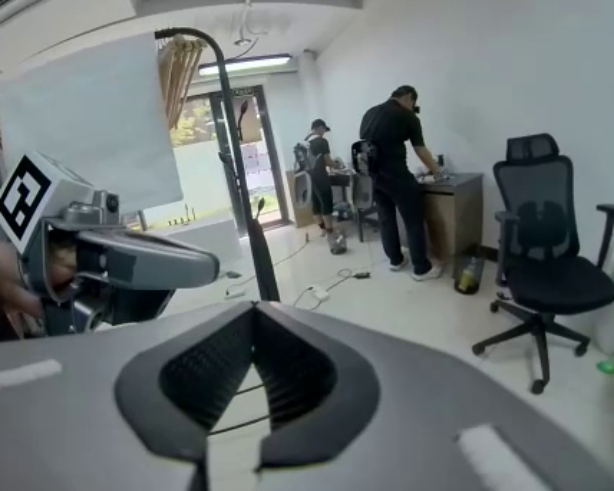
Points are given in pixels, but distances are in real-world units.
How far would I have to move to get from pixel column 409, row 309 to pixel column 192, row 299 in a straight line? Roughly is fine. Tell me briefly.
Roughly 1.9 meters in a straight line.
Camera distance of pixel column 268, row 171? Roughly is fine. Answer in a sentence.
Its depth is about 3.5 meters.
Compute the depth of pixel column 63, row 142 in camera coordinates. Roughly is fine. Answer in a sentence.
It's about 0.3 meters away.
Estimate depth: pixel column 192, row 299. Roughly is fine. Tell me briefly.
Roughly 2.0 meters from the viewpoint.
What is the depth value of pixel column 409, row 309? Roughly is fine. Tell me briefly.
Close to 1.5 meters.
